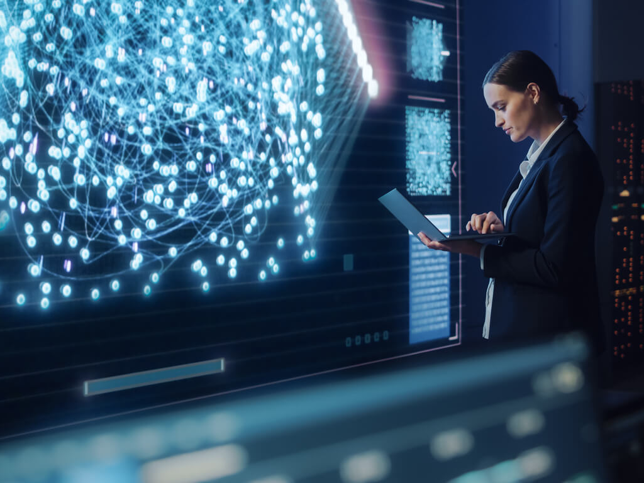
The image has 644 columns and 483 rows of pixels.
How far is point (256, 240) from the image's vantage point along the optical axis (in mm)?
3061

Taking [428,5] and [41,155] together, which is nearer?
[41,155]

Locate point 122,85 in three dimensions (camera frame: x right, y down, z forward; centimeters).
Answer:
(-71, -55, 265)

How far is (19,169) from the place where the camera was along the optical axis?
2.42 metres

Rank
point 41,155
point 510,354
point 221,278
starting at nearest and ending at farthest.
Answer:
point 510,354, point 41,155, point 221,278

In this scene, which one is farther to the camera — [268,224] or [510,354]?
[268,224]

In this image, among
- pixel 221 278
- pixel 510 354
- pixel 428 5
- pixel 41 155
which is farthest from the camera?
pixel 428 5

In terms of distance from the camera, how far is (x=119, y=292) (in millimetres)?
2667

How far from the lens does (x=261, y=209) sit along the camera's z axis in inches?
121

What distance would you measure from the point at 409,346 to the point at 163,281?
54.2 inches

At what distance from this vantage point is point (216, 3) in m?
2.88

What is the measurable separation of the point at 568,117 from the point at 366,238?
1704mm

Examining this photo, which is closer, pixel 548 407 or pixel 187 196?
pixel 548 407

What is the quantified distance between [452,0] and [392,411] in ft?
12.1

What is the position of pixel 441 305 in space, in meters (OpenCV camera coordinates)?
(0.61, 0.33, 3.78)

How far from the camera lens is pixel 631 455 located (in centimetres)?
61

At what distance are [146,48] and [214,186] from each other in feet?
1.87

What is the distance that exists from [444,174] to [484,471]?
337 centimetres

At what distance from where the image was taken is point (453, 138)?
3.84 meters

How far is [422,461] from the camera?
456mm

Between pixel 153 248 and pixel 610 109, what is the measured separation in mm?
2508

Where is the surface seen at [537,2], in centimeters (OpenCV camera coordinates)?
(107, -119, 369)

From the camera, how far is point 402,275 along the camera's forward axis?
3.61 meters
